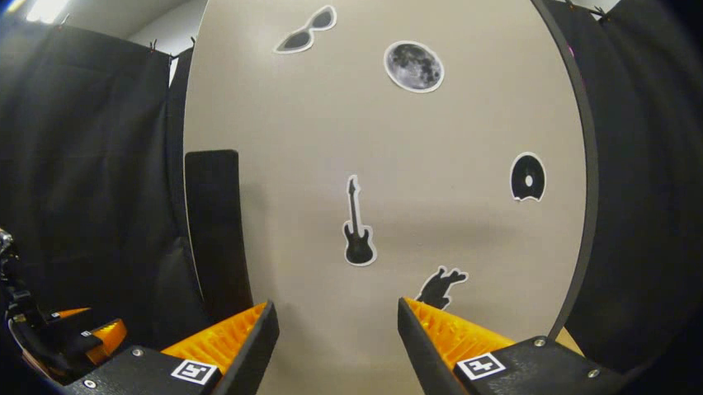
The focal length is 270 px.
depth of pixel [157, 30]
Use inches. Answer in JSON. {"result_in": 34.3}
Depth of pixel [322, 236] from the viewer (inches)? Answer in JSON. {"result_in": 6.8}
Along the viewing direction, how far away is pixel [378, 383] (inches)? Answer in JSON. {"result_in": 7.0}
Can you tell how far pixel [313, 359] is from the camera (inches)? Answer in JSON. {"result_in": 6.9}
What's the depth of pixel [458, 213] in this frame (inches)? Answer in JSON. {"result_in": 6.7}
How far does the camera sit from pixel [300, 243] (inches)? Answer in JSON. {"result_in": 6.8}
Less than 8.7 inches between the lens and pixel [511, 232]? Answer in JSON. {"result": true}
